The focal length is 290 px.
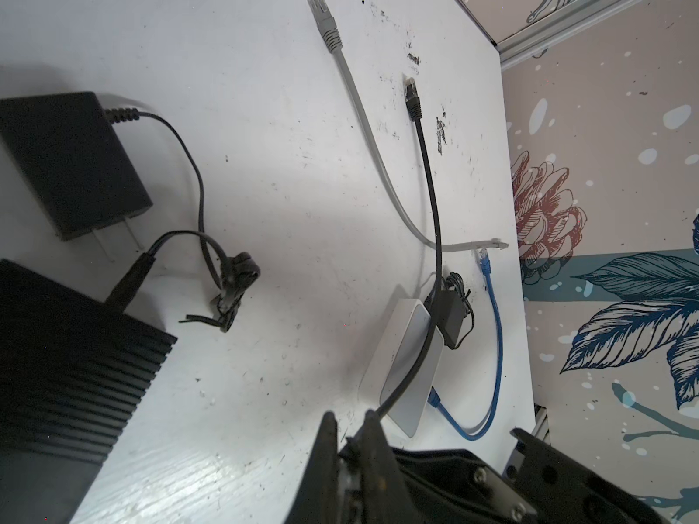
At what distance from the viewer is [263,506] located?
19.0 cm

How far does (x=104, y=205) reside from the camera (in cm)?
12.2

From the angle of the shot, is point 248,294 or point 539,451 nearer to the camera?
point 539,451

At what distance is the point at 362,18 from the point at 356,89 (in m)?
0.085

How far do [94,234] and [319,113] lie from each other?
17.6 centimetres

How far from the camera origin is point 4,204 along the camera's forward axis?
0.391ft

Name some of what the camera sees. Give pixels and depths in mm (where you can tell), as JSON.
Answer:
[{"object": "grey cable", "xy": [366, 136]}, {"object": "white box", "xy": [402, 367], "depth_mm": 262}, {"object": "black power adapter", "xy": [66, 158], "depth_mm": 115}, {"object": "small black adapter", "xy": [450, 312], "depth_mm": 325}, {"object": "blue cable", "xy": [499, 334]}, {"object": "black cable", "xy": [429, 190]}]

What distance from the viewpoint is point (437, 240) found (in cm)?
34.0

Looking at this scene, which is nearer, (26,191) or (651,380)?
(26,191)

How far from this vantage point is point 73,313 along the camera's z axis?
113 mm

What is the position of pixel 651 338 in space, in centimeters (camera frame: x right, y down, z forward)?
(52.5, 12.4, 51.8)

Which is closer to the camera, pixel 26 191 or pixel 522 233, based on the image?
pixel 26 191

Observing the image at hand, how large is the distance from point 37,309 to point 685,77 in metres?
0.797

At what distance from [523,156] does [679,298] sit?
1.148ft

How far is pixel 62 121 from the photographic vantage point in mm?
114

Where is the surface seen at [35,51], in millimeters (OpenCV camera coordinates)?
(-140, -87, 127)

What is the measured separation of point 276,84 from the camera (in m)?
0.215

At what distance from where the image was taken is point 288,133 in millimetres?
220
